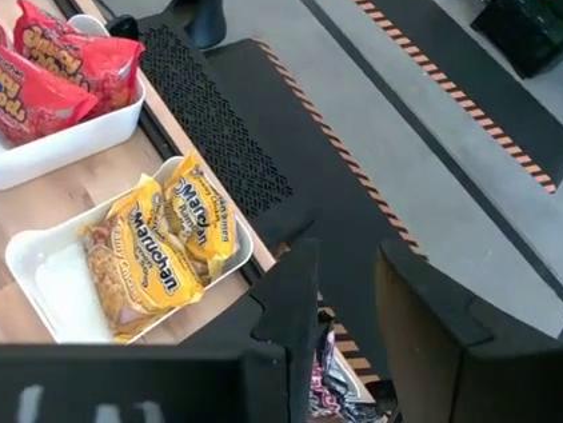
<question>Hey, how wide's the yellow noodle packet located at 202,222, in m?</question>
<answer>The yellow noodle packet located at 202,222 is roughly 0.062 m across.</answer>
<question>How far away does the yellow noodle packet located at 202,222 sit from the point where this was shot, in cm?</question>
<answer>Along the camera's viewing axis, the yellow noodle packet located at 202,222 is 43.7 cm out.</answer>
